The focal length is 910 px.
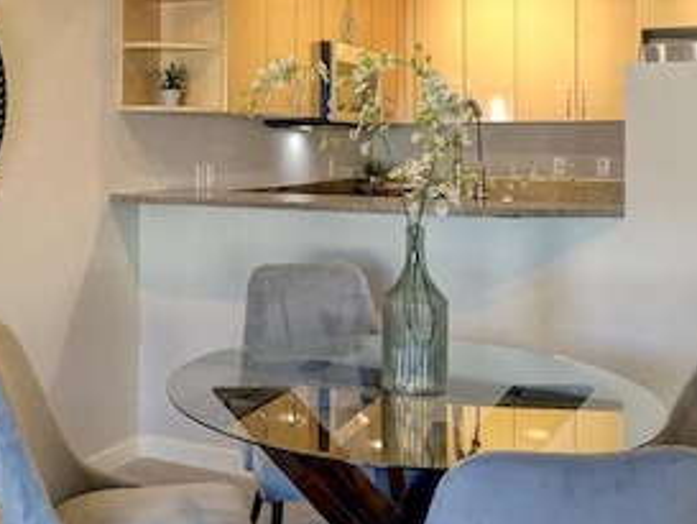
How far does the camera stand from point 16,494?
1683 mm

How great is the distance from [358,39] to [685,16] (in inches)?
69.4

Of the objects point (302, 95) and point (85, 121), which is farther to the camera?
point (302, 95)

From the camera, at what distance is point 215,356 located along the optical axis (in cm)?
246

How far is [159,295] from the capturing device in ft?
12.2

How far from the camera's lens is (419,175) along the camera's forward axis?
6.33ft

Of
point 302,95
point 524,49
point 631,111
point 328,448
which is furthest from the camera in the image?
point 524,49

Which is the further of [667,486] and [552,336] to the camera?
[552,336]

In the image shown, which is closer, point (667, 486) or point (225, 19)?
point (667, 486)

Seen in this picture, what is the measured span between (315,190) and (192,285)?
191 centimetres

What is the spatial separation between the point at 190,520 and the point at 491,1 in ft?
14.1

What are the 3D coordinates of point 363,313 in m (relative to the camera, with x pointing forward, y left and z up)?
(2.90, -0.05, -0.16)

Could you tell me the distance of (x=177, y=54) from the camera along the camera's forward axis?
3.71 m

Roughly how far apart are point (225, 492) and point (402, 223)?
1.42 meters

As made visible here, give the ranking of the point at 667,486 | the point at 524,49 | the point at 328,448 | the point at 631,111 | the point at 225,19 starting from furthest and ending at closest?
the point at 524,49 > the point at 225,19 > the point at 631,111 > the point at 328,448 > the point at 667,486

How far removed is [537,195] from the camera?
5764mm

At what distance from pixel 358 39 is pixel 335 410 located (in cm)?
338

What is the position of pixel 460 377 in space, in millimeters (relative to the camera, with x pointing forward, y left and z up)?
(2202, -268, -273)

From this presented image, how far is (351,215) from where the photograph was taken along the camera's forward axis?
11.2 feet

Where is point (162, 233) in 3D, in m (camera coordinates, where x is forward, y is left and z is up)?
(3.69, 0.76, 0.12)

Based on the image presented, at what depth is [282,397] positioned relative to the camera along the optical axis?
2.06 m

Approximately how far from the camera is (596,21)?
521 centimetres

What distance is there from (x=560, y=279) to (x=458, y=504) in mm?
2004
